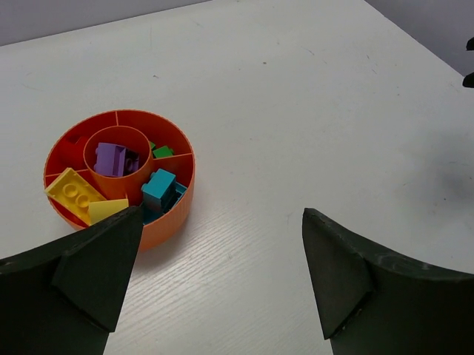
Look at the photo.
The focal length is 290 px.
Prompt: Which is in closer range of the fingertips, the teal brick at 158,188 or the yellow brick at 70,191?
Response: The teal brick.

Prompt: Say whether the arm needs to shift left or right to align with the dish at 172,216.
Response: Left.

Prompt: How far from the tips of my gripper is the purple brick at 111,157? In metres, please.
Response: 0.174 meters.

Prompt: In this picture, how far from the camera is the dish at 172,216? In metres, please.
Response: 0.296 meters.

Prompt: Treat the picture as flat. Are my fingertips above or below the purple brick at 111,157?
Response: Below.

